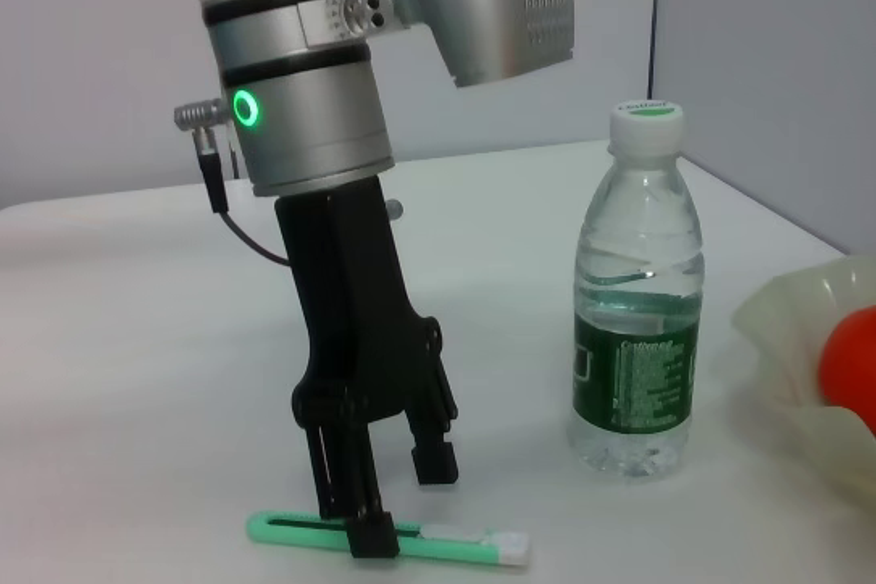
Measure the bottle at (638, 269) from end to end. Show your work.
Physical size ~ 17.9 cm
Endpoints: (632, 478), (644, 102)
Size in pixels = sqrt((644 - 632)**2 + (478 - 102)**2) = 376 px
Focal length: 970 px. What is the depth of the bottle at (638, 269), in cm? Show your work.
Distance from the camera = focal length * physical size / size in pixels = 970 * 17.9 / 376 = 46.2 cm
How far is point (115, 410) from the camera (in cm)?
52.9
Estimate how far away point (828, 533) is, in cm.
44.2
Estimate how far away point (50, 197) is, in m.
0.836
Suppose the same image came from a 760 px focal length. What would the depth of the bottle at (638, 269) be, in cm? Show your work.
Distance from the camera = focal length * physical size / size in pixels = 760 * 17.9 / 376 = 36.2 cm
